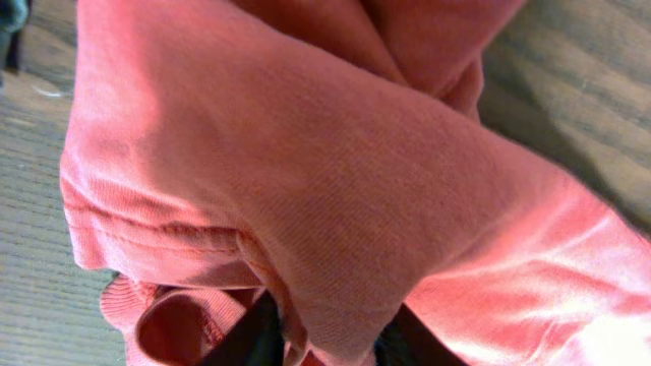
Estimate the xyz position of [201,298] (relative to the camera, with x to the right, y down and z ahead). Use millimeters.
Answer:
(-41, 37, 106)

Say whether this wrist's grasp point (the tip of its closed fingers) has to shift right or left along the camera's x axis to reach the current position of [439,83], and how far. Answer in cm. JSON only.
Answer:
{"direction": "right", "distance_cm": 3.1}

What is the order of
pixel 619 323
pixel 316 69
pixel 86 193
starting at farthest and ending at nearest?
pixel 619 323
pixel 86 193
pixel 316 69

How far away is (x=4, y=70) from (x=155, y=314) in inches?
3.08

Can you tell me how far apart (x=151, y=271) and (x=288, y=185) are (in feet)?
0.19

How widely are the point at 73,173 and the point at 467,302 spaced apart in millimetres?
132

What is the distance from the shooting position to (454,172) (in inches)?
2.99

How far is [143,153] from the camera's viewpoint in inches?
3.20

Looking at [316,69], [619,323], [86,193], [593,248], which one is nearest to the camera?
[316,69]

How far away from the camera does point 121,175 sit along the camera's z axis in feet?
0.28

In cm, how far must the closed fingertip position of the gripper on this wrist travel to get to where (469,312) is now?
6.1

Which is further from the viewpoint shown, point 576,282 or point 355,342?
point 576,282

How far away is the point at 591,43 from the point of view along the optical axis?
94 mm

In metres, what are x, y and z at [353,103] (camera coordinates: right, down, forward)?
(0.005, -0.017, 0.070)

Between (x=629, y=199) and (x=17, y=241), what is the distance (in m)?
0.21

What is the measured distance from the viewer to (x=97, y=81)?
3.04 inches

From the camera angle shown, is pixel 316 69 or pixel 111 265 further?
pixel 111 265

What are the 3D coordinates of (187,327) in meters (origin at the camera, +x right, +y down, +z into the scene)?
(-0.046, 0.048, 0.109)

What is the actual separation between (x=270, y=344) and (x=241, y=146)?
1.73 inches

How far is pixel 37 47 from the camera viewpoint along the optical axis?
0.08m

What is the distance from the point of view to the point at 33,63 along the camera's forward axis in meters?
0.08

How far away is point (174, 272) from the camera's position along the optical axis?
9.9 centimetres

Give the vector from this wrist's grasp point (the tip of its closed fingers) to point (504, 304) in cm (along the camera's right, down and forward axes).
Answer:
(6.6, 1.1, 2.6)

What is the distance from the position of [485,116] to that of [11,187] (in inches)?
5.62

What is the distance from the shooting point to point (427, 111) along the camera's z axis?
73 millimetres

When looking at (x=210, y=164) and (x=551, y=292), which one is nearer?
(x=210, y=164)

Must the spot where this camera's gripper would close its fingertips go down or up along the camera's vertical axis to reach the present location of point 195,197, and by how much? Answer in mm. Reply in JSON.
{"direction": "up", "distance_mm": 30}
